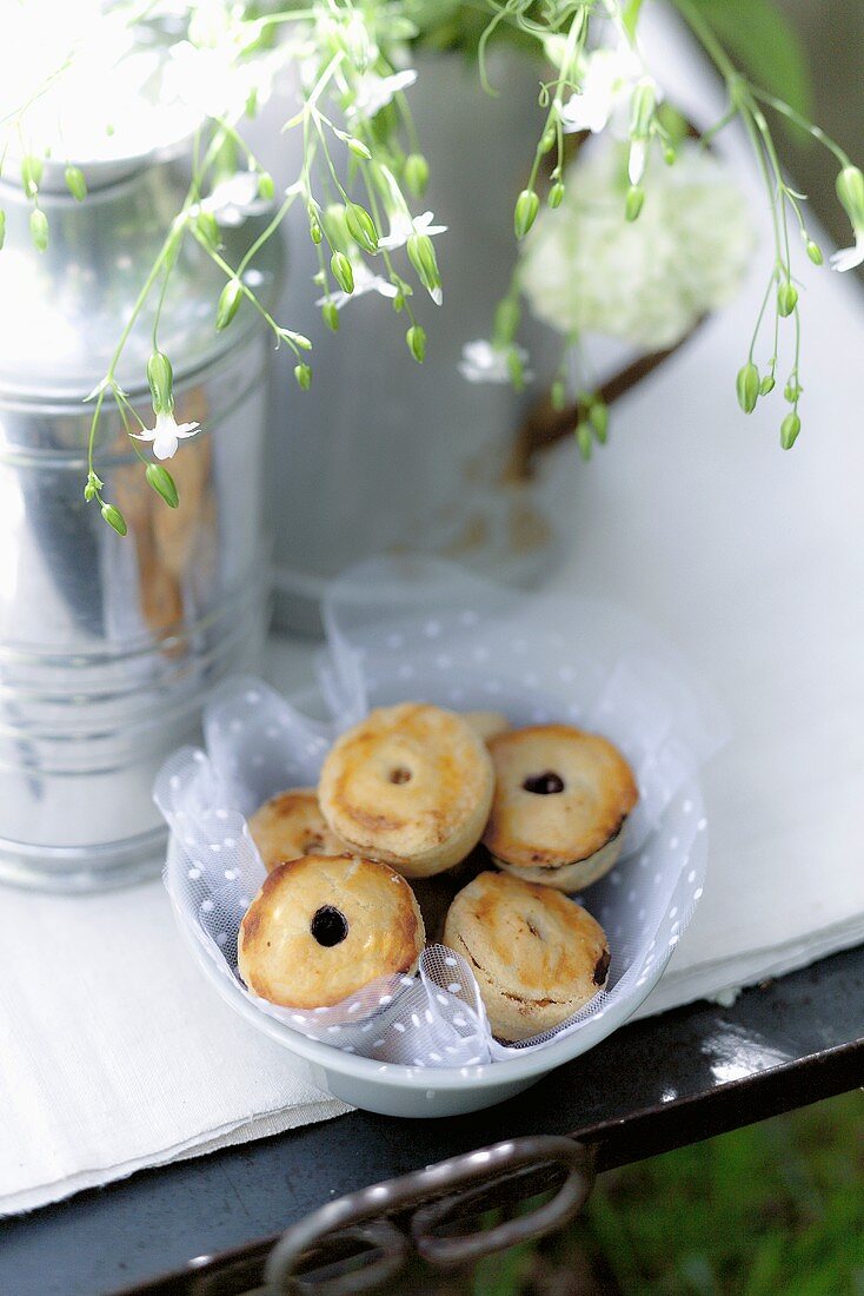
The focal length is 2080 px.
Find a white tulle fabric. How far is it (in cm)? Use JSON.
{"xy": [453, 672], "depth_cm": 78.5}
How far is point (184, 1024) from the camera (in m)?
0.73
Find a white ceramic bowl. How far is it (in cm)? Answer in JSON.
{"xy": [437, 1080], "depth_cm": 64.1}
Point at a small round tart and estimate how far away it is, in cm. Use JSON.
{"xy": [327, 931], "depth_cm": 65.6}
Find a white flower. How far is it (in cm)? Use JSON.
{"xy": [642, 251], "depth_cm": 82.2}
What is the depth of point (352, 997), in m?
0.64
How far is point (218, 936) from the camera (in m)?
0.68
